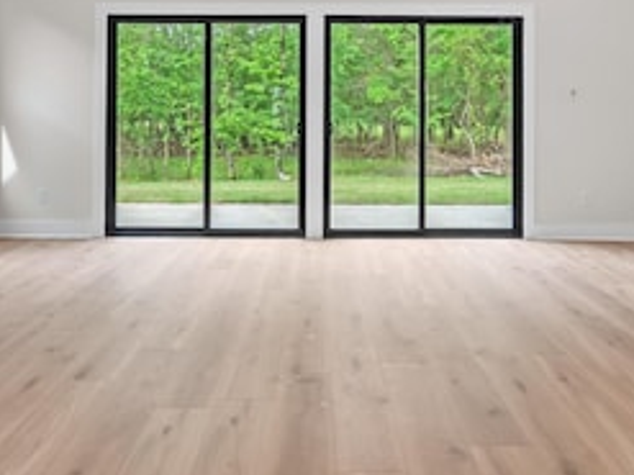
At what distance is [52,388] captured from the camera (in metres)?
3.44

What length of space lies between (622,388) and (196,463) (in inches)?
66.6

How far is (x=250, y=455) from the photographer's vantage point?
2788mm

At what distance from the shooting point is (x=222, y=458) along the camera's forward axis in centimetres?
277

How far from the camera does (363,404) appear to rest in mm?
3282

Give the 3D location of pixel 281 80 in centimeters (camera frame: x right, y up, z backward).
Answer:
(-31, 135, -746)

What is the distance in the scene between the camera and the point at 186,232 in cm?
762

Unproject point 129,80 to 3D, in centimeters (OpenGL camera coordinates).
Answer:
(-160, 135, -745)

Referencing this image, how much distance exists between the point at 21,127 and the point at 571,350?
5094mm

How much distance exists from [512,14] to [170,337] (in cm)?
450

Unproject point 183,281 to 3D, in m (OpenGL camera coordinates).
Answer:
(-0.84, -0.26, -5.66)

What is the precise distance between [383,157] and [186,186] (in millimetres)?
1715

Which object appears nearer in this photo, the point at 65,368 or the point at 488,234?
the point at 65,368

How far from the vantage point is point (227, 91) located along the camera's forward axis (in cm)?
746

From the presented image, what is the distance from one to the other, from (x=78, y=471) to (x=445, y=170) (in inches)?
212

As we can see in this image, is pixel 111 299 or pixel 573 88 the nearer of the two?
pixel 111 299

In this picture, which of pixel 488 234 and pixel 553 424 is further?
pixel 488 234

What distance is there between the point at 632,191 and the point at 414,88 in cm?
204

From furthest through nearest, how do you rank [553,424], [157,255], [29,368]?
[157,255]
[29,368]
[553,424]

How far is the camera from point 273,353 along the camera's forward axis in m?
3.98

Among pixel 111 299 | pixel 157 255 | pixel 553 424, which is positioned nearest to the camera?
pixel 553 424

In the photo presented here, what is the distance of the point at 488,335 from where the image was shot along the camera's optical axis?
4.33m

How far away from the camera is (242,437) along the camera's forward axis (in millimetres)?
2939
